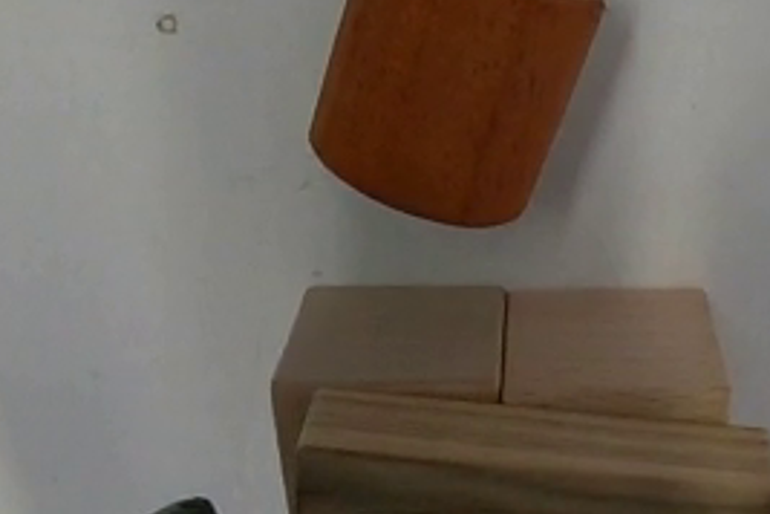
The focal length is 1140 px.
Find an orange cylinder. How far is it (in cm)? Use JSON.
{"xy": [465, 38], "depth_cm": 12.5}
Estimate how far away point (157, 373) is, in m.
0.179
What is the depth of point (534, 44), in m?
0.128
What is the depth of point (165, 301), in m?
0.172
